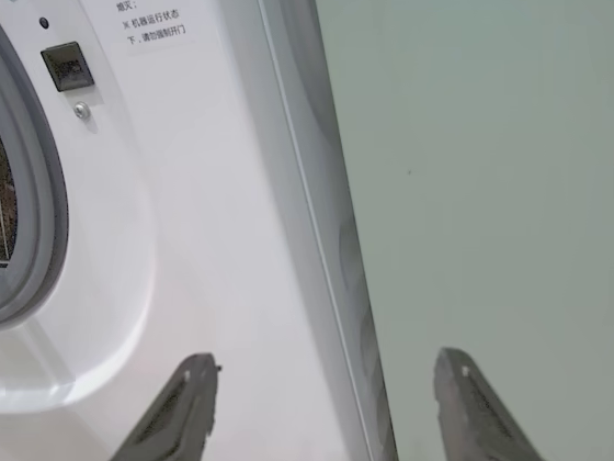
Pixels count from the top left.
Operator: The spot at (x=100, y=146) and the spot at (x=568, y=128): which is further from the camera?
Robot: the spot at (x=100, y=146)
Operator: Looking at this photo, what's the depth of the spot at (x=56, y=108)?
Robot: about 30 centimeters
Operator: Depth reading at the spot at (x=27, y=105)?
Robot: about 31 centimeters
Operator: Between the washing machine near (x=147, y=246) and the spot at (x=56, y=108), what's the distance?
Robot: about 9 centimeters
